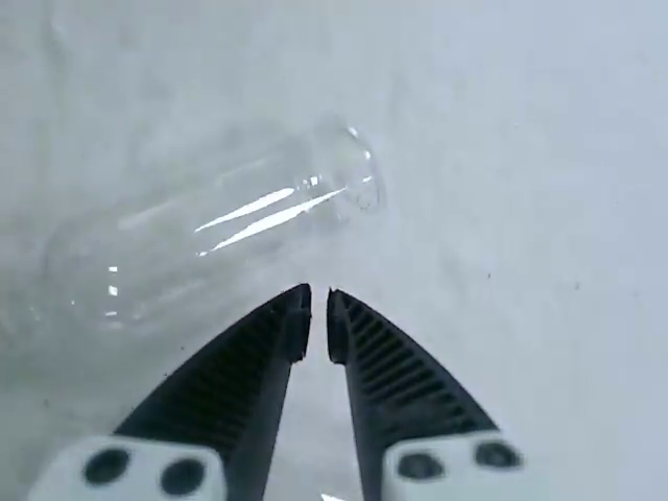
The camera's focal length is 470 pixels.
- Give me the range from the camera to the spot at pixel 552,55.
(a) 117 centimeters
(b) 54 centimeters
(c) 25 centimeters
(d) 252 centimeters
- (c) 25 centimeters
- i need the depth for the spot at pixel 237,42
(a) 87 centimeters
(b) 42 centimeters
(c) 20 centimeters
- (c) 20 centimeters
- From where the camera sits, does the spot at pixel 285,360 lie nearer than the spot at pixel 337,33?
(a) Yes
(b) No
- (a) Yes
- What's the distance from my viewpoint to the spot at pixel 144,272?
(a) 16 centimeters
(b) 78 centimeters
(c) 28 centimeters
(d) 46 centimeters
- (a) 16 centimeters
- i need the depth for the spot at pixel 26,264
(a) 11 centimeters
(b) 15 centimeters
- (b) 15 centimeters
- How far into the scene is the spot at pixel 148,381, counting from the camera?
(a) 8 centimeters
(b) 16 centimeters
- (b) 16 centimeters
